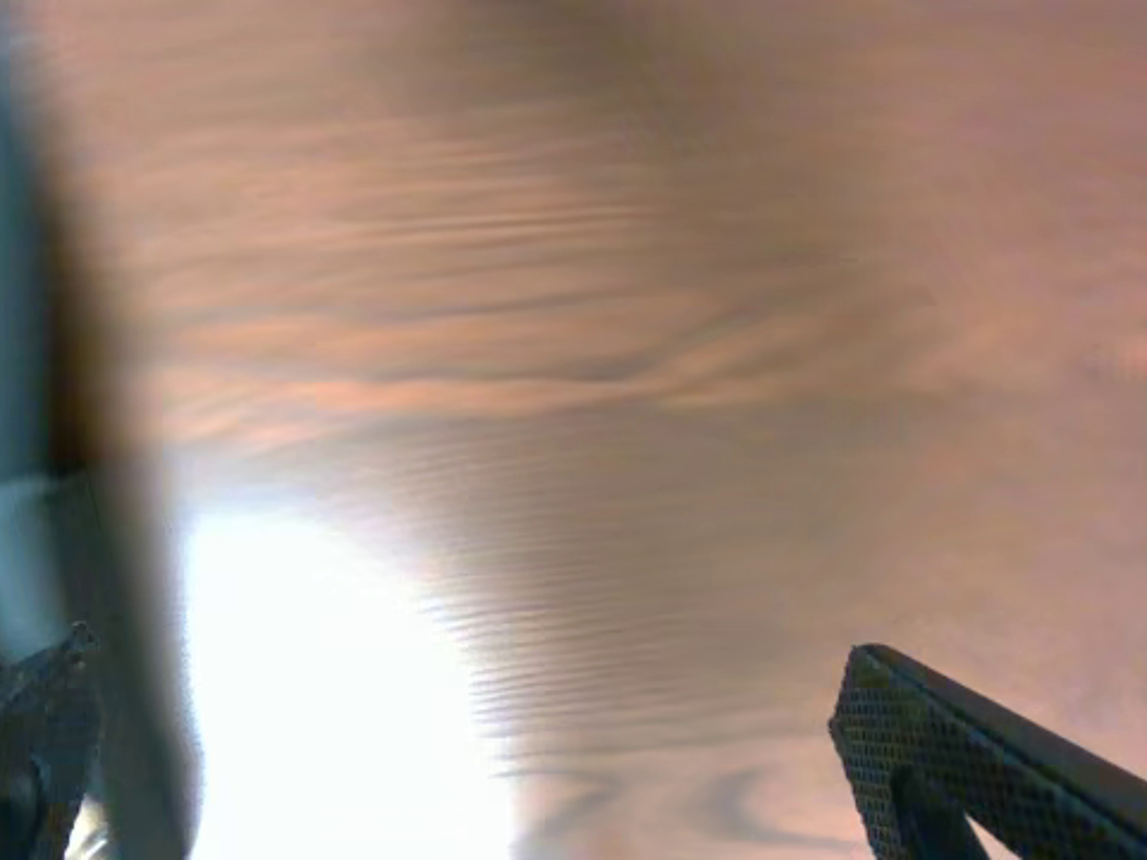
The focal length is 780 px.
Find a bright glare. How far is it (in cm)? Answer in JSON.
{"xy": [328, 679], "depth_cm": 34.7}
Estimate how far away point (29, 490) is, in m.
0.251
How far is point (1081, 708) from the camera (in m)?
0.399
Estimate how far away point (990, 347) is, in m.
0.371
